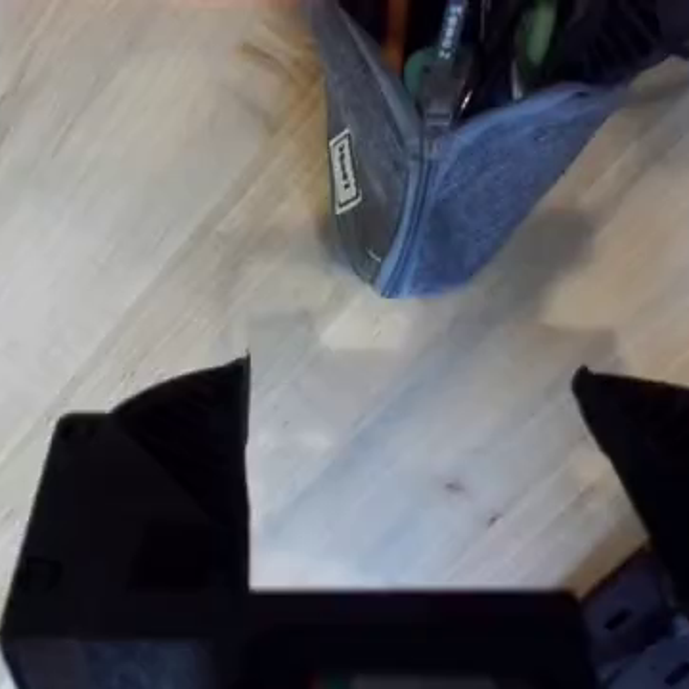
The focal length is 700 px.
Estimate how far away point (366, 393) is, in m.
0.382
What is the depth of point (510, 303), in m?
0.363
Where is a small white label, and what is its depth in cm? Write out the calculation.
Location: (341, 144)
Opposite edges: (339, 135), (349, 209)
Size in pixels = √((349 - 339)² + (209 - 135)²) = 75 px
Real size ≈ 3.5 cm
Distance from the camera = focal length × real size / size in pixels = 700 × 3.5 / 75 = 32.7 cm
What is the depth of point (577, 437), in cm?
36.4
